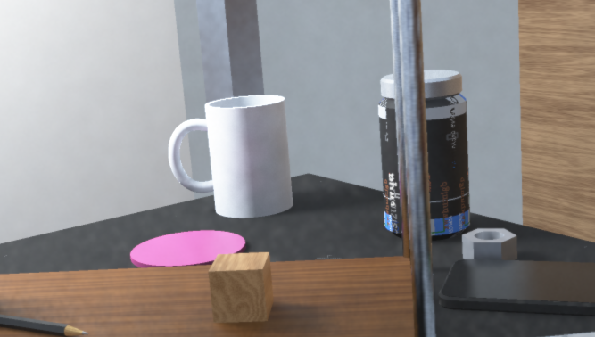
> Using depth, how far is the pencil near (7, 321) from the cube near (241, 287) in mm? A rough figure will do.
around 145 mm
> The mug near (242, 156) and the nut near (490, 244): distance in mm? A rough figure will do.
around 247 mm
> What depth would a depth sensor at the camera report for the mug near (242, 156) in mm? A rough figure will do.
around 774 mm
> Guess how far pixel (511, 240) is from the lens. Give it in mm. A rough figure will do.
around 619 mm
